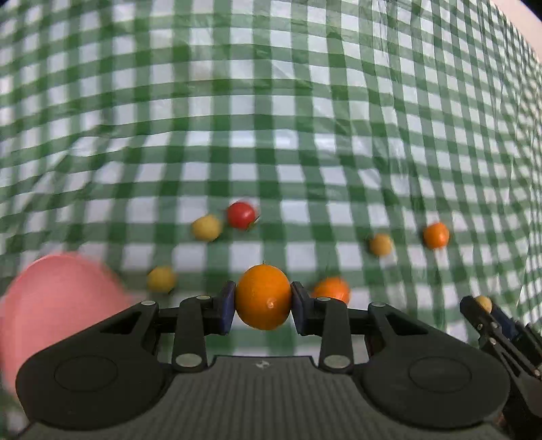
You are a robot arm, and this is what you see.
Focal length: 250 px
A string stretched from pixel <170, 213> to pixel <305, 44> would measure 32.5 cm.
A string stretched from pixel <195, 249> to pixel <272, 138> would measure 18.9 cm.
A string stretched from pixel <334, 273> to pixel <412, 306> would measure 10.9 cm.
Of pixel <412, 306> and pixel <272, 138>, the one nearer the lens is pixel <412, 306>.
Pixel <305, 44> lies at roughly 31.7 cm from the camera.
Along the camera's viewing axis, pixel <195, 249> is 26.4 cm out.
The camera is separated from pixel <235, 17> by 28.1 cm.
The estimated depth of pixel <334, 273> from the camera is 27.0 cm.
